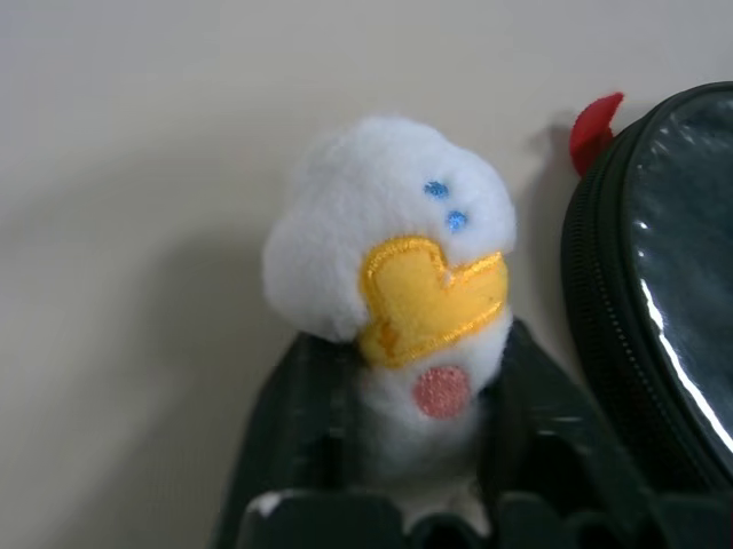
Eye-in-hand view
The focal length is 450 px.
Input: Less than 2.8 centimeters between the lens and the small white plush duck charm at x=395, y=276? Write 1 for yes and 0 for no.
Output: 0
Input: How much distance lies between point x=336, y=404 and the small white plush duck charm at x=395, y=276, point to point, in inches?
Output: It's about 0.8 inches.
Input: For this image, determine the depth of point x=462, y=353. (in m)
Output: Looks like 0.068 meters.
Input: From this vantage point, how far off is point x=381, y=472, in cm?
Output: The camera is 7.2 centimeters from point x=381, y=472.
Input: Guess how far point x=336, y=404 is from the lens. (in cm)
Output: Roughly 6.3 centimeters from the viewpoint.
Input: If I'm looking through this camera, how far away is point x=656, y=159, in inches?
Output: Somewhere near 5.3 inches.
